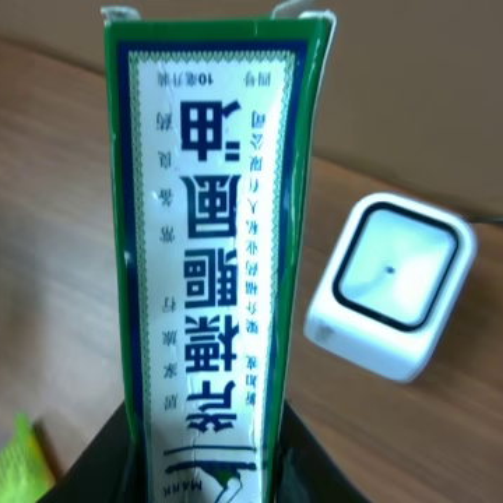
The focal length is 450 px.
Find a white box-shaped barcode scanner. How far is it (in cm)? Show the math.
Position in the image: (401, 259)
Edges: (356, 362), (426, 204)
Size in the image = √((426 − 356)² + (362 − 204)²) = 173 px
True size ≈ 13.7 cm
Depth = focal length × true size ÷ size in the image = 450 × 13.7 ÷ 173 = 35.6 cm
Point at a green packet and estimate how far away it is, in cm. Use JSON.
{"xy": [211, 78], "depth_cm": 6.0}
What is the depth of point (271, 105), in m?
0.062
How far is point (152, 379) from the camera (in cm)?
7.2
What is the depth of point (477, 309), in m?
0.385
